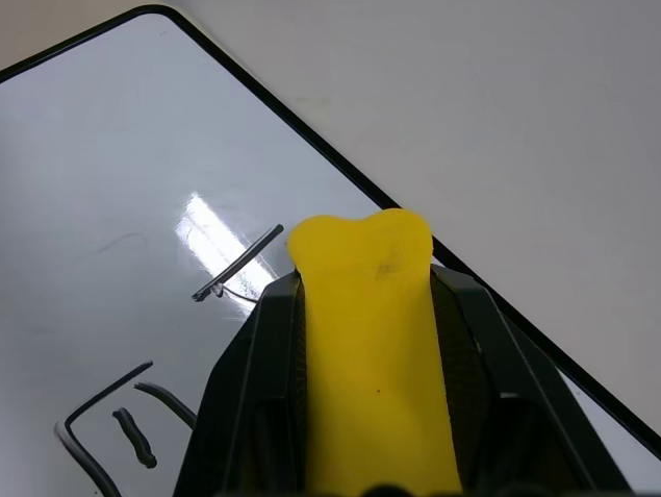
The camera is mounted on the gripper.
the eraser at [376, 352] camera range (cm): 8.6
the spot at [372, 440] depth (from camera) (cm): 7.9
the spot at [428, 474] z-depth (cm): 7.7
